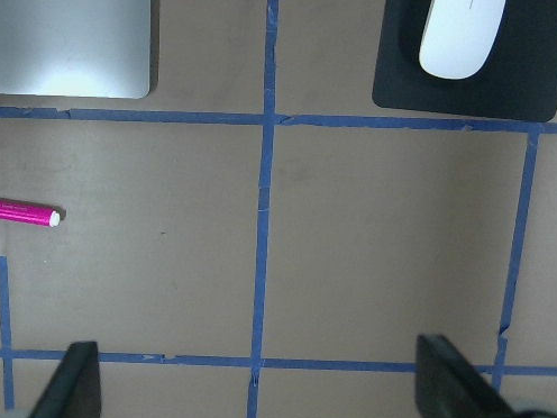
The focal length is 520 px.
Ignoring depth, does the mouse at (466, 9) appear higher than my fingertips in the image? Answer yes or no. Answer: yes
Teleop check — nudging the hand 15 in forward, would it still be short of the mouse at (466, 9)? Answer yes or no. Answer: no
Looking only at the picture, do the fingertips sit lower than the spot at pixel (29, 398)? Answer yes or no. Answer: no
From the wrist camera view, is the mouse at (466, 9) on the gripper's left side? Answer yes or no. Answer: no
